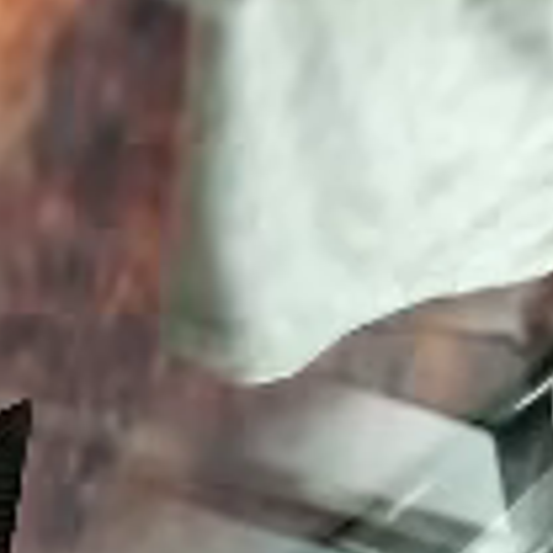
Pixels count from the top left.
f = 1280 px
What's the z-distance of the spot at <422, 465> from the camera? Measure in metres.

0.442 m.

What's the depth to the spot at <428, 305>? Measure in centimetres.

40.2 cm.

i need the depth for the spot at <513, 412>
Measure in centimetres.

48.6 cm.

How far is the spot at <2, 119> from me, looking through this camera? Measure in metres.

0.239 m.

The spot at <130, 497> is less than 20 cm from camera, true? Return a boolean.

False

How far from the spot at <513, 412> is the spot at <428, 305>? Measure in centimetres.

10.3 cm.

